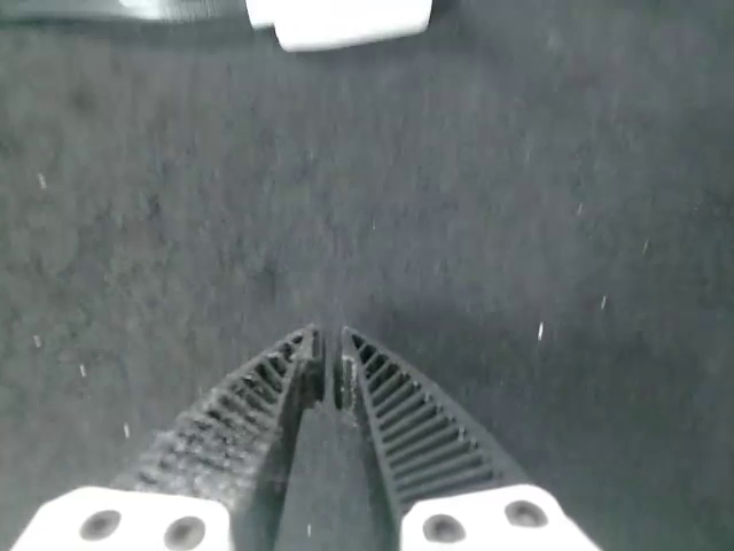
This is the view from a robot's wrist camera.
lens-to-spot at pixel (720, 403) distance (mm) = 140
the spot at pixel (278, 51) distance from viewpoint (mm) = 165
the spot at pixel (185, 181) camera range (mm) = 159
